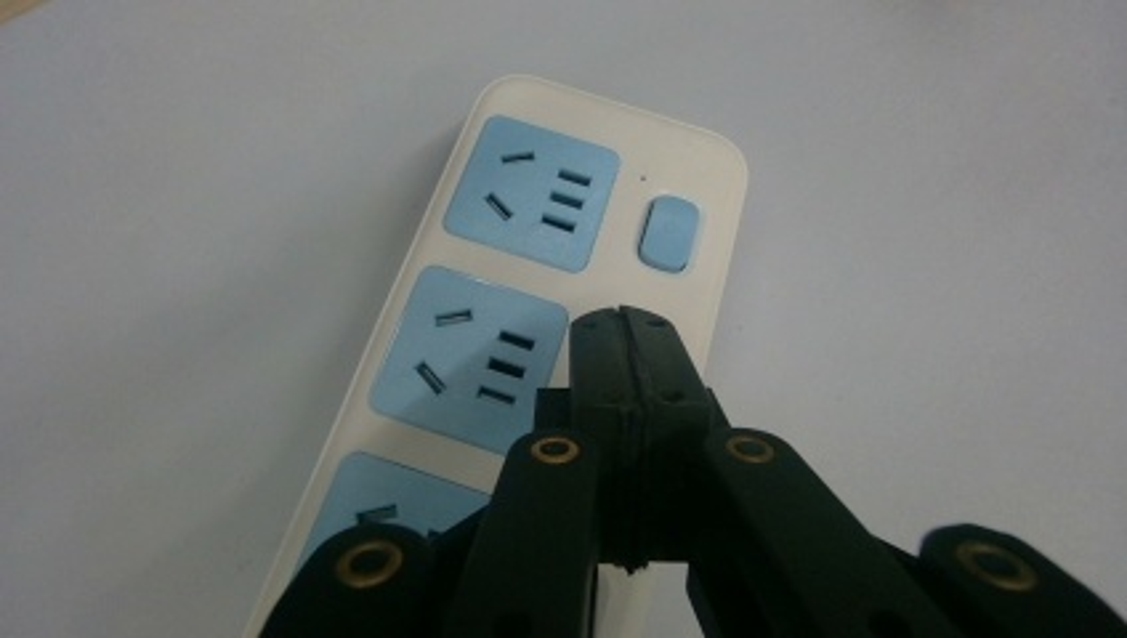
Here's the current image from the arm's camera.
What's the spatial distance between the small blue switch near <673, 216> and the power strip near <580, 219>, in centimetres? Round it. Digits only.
2
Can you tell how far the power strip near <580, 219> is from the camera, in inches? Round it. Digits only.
5
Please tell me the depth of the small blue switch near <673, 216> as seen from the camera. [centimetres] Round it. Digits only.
14
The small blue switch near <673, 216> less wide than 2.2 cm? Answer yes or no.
Yes
